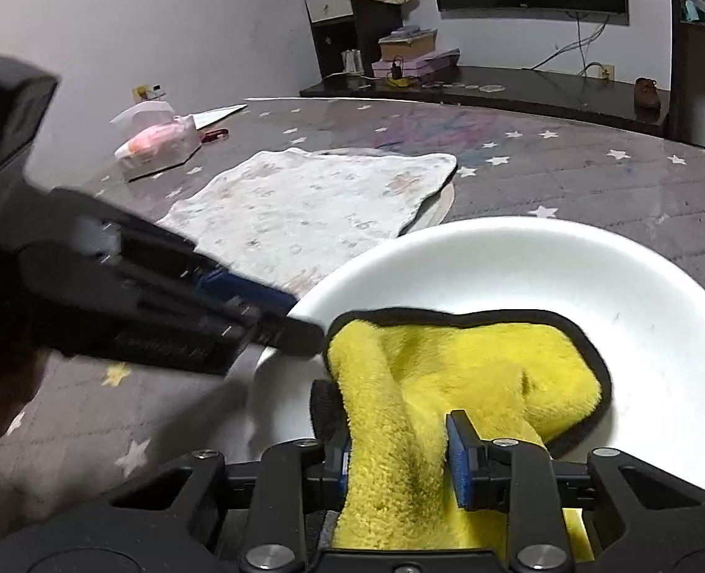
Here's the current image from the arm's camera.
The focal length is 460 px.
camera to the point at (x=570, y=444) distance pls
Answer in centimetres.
17.7 cm
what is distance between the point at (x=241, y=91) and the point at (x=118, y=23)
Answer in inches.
32.9 in
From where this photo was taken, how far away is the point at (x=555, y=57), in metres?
2.016 m
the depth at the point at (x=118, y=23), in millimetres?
1732 mm
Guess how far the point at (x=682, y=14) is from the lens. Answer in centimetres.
118.2 cm
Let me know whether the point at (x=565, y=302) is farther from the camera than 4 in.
Yes
